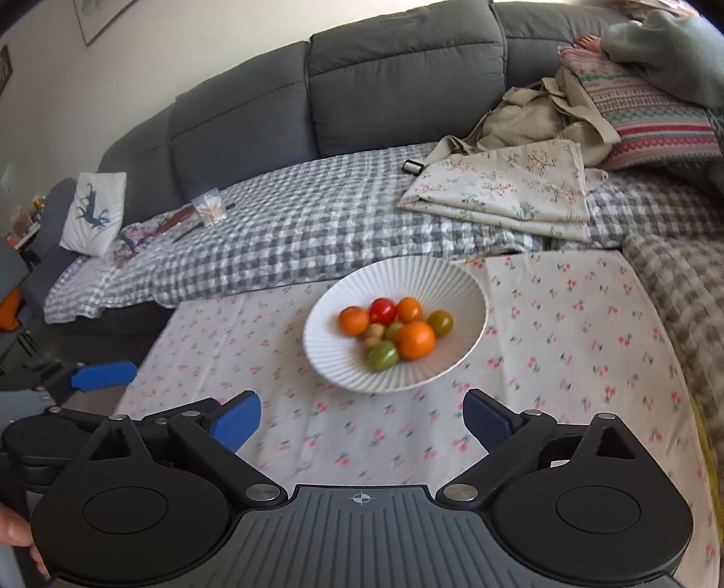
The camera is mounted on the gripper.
Work out how far the red tomato located at <382, 310> is from the camera's viewpoint.
=> approximately 399 millimeters
Would you say the white ribbed bowl located at <452, 280> or the cherry-print tablecloth located at <565, 343> is farther from the camera?
=> the white ribbed bowl
distance point <134, 183> and the cherry-print tablecloth located at <565, 343>
=> approximately 1482 millimeters
